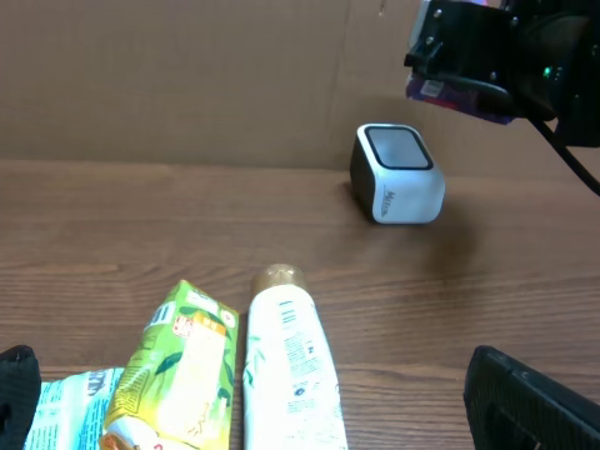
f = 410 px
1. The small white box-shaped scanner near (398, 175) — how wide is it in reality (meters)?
0.111 meters
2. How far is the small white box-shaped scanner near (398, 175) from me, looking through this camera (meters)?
0.477 meters
